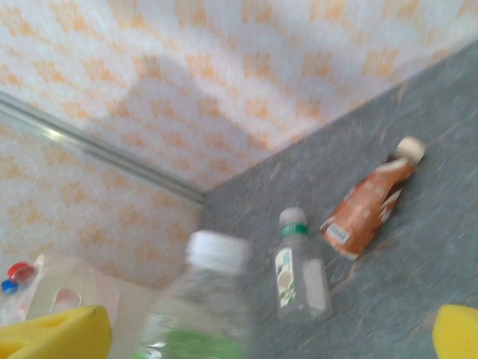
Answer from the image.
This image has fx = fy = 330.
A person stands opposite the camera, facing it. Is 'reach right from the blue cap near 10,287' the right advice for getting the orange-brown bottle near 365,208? No
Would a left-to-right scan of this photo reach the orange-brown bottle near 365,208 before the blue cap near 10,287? No
